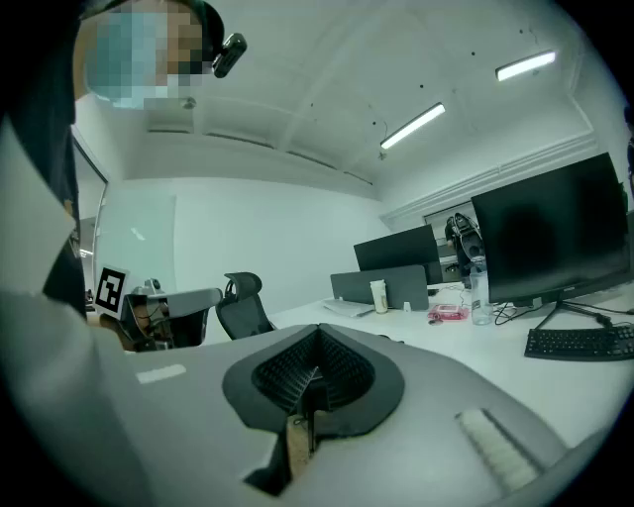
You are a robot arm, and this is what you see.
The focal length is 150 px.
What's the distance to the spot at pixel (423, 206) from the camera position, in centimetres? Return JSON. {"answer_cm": 283.4}
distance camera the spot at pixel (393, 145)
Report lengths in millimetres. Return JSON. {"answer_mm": 2652}
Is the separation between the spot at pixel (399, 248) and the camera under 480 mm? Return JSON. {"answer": false}
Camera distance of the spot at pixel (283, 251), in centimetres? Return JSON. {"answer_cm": 209.4}
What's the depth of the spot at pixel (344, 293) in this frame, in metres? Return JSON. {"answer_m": 1.182}
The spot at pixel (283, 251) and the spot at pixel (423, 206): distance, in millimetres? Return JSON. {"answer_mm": 3039}
